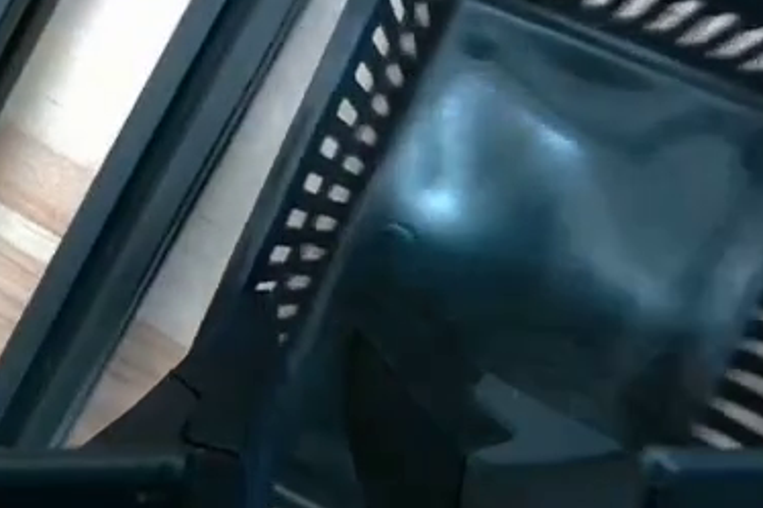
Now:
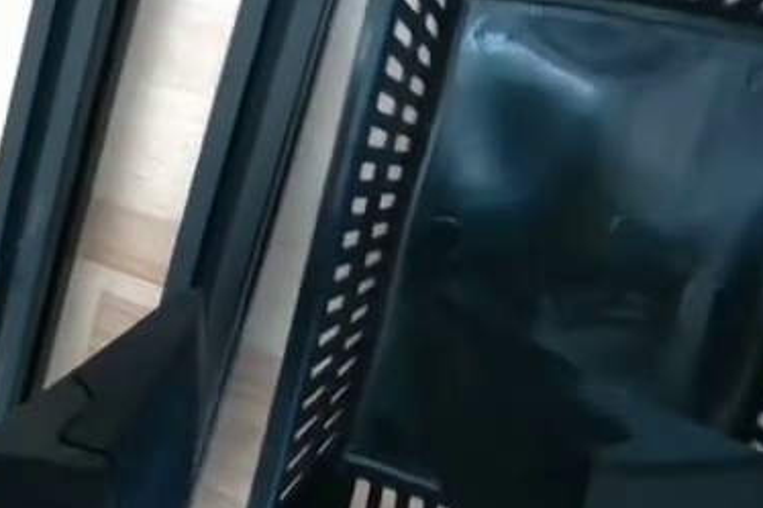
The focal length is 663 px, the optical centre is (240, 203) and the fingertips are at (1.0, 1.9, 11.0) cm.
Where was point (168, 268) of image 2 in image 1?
[72, 219]
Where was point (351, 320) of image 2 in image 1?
[277, 316]
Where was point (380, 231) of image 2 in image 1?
[325, 225]
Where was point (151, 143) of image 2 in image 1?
[82, 72]
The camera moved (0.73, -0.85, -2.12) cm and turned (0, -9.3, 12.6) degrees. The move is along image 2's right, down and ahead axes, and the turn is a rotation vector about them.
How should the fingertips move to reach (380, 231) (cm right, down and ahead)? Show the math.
In image 1: (325, 225)
Lens distortion: small
With the camera's turn undone = (325, 225) rotated by (0, 9.3, -12.6) degrees = (440, 194)
Disparity in x = 440 - 380 = 60 px
Pixels from centre = 440 - 240 = 200 px
Depth = (focal length * move right - pixels from centre * move ahead) / disparity = (663 * 0.73 - 200 * (-2.12)) / 60 = (483.99 - (-424)) / 60 = 907.99 / 60 = 15.1 cm
Right of the camera = (x - centre x) * depth / focal length = (380 - 240) * 15.1 / 663 = 3.2 cm
Down from the camera = (y - centre y) * depth / focal length = (231 - 203) * 15.1 / 663 = 0.6 cm
Offset = (right, down, depth) - fingertips = (3.2, 0.6, 15.1) - (1.0, 1.9, 11.0) = (2.2, -1.3, 4.1) cm
Between the fingers? no
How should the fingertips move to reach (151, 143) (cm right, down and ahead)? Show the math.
In image 1: (82, 72)
Lens distortion: small
With the camera's turn undone = (82, 72) rotated by (0, 9.3, -12.6) degrees = (168, 101)
Disparity in y = 101 - 143 = -42 px
Pixels from centre = 101 - 203 = -102 px
Depth = (focal length * move down - pixels from centre * move ahead) / disparity = (663 * (-0.85) - (-102) * (-2.12)) / (-42) = (-563.55 - 216.24) / (-42) = -779.79 / (-42) = 18.6 cm
Right of the camera = (x - centre x) * depth / focal length = (151 - 240) * 18.6 / 663 = -2.5 cm
Down from the camera = (y - centre y) * depth / focal length = (143 - 203) * 18.6 / 663 = -1.7 cm
Offset = (right, down, depth) - fingertips = (-2.5, -1.7, 18.6) - (1.0, 1.9, 11.0) = (-3.5, -3.6, 7.6) cm
Between the fingers? no
